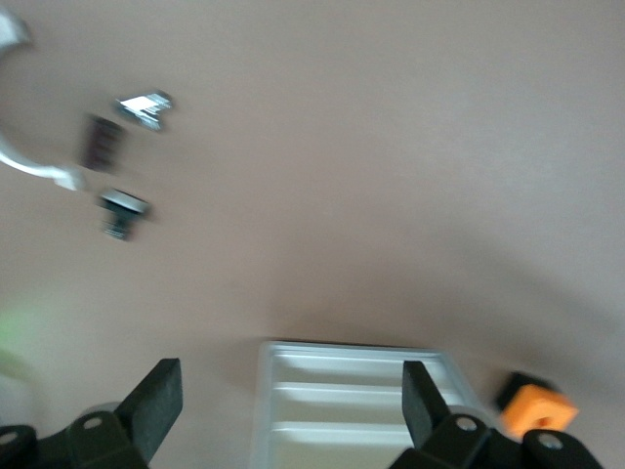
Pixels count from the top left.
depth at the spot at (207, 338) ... 58.9cm
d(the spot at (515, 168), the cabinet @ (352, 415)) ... 40.1cm
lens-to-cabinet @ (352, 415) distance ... 51.9cm
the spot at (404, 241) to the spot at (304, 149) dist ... 19.1cm
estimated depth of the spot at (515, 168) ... 50.3cm
